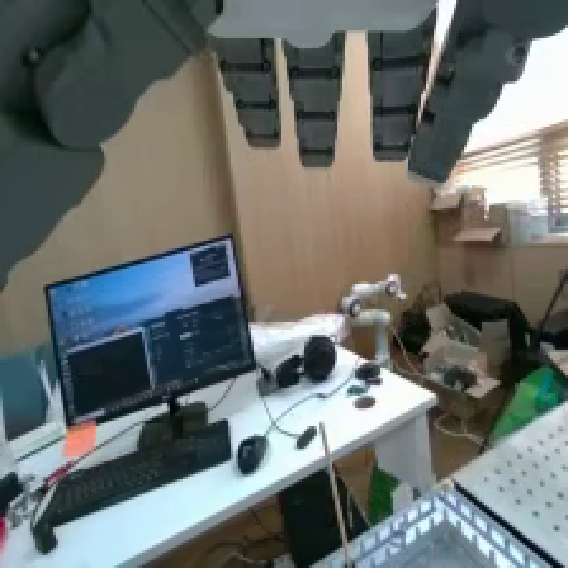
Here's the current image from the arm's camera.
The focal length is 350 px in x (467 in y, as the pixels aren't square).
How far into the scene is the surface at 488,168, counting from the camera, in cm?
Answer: around 309.3 centimetres
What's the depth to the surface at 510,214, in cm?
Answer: around 277.0 centimetres
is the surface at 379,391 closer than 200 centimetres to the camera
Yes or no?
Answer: yes
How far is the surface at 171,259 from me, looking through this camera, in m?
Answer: around 1.059 metres
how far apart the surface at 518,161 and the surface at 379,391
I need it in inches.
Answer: around 104.3 inches
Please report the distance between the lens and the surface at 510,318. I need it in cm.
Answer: around 228.9 centimetres
